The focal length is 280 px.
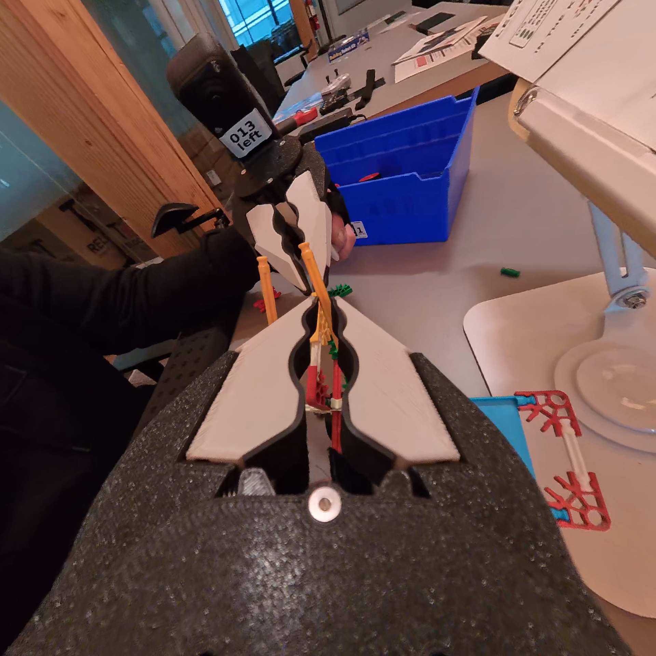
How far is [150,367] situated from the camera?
710mm

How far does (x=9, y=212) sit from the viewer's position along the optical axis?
66.37 inches

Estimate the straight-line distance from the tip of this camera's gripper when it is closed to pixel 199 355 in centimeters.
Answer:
29.7

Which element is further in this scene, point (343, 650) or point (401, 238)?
point (401, 238)

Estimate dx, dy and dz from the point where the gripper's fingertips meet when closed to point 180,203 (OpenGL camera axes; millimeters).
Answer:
(-350, 280, -498)

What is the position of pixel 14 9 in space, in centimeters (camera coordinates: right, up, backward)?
(-49.6, 50.4, -43.5)

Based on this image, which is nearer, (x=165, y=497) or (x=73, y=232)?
(x=165, y=497)

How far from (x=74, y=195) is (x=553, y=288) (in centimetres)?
326.6

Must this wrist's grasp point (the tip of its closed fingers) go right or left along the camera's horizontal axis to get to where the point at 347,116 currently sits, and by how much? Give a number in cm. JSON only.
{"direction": "right", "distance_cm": 4.4}

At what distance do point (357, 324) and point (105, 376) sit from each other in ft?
1.439

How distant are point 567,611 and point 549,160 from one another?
0.190 m

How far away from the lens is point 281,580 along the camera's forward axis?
42 mm

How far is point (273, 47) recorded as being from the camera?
4.698m

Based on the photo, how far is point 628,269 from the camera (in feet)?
0.659

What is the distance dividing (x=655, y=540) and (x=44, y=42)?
0.947 metres

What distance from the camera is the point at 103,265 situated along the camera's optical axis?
8.765 ft

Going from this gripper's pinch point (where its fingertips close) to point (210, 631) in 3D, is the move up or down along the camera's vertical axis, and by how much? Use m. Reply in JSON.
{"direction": "down", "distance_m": 0.056}

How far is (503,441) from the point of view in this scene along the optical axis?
0.067m

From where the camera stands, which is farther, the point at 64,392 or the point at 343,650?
the point at 64,392

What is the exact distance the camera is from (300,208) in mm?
211

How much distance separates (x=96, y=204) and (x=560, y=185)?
3245mm

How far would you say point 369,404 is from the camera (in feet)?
0.251

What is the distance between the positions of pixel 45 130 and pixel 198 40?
0.654m

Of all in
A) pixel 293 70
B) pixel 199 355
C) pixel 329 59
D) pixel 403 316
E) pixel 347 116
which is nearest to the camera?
pixel 403 316

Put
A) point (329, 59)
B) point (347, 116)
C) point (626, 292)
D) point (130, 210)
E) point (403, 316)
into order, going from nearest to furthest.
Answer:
point (626, 292)
point (403, 316)
point (347, 116)
point (130, 210)
point (329, 59)

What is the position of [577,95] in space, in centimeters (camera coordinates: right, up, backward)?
(12.5, 11.7, -13.8)

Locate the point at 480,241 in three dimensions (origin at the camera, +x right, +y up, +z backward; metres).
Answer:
(0.190, 0.108, -0.344)
